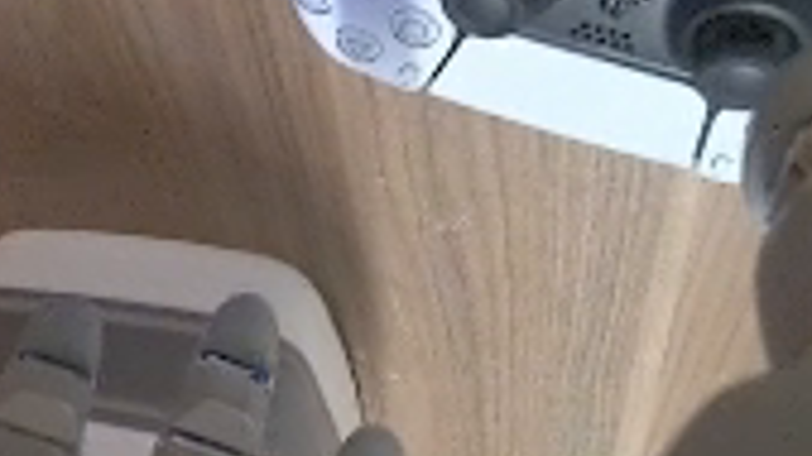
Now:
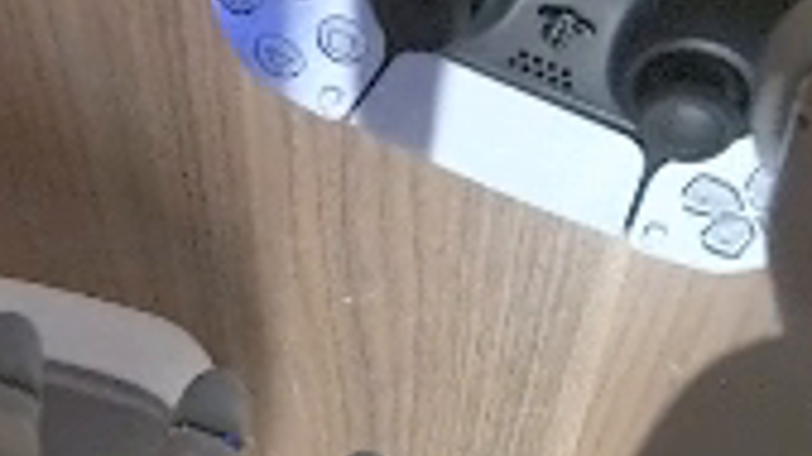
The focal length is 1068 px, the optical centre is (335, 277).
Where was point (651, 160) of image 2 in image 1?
[711, 106]
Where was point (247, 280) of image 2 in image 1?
[344, 216]
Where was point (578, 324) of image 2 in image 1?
[659, 237]
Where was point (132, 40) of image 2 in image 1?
[217, 19]
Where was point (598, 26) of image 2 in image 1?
out of view
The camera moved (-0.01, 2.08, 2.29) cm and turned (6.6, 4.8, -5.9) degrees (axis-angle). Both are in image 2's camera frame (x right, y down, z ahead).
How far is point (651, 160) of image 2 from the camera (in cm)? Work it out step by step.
Match in image 1: (711, 106)
Lens distortion: small, but non-square pixels can throw off triangulation
Depth by eye ≈ 20.6 cm
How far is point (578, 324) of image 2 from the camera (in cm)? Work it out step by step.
Match in image 1: (659, 237)
Lens distortion: small
Corrected for the turn = (659, 237) rotated by (-6.6, -4.8, 5.9) degrees = (561, 388)
Parallax in y = 388 − 324 = 64 px
Pixels from centre = 388 − 277 = 111 px
Depth = (focal length × move down − pixels from centre × move ahead) ÷ parallax = (1068 × 2.08 − 111 × 2.29) ÷ 64 = (2221.44 − 254.19) ÷ 64 = 1967.25 ÷ 64 = 30.7 cm
